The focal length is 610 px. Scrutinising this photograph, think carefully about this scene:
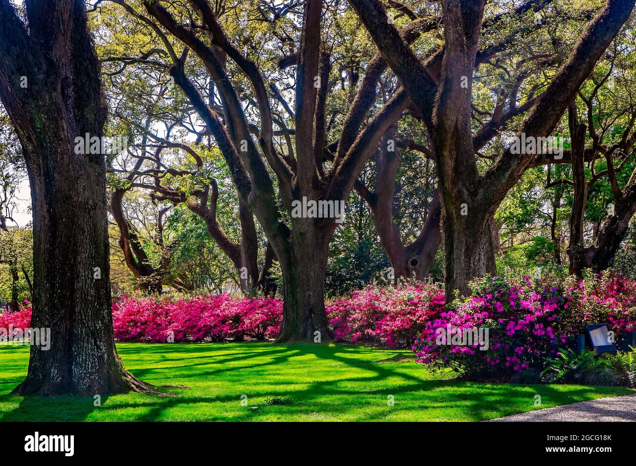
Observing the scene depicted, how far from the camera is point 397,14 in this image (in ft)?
58.5

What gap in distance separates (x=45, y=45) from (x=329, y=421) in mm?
5745

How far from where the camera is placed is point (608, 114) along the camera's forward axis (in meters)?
19.9

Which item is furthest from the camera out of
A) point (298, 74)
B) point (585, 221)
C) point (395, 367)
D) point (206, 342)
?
point (585, 221)

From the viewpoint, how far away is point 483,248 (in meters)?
11.4

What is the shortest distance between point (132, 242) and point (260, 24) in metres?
16.8

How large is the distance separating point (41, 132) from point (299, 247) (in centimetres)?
949

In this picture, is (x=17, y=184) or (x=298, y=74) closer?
(x=298, y=74)

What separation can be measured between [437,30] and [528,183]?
13.8 meters

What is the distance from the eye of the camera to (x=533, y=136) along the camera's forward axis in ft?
35.2

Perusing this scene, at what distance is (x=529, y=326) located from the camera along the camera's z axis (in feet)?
29.5

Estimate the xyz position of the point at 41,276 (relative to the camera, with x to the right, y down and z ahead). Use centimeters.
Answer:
(-348, 55, 769)

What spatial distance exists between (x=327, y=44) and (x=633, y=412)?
45.7ft

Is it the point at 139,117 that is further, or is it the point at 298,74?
the point at 139,117

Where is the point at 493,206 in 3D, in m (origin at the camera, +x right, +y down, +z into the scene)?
(3.18, -0.49, 11.04)

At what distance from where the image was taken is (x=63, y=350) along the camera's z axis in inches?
297

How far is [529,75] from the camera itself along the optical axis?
16547 millimetres

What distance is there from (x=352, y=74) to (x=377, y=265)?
704 centimetres

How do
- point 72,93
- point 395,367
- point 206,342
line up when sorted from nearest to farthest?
1. point 72,93
2. point 395,367
3. point 206,342

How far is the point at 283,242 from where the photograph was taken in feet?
55.2

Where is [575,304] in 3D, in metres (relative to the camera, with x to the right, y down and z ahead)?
(3.93, 1.09, 9.30)

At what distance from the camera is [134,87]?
2031 cm
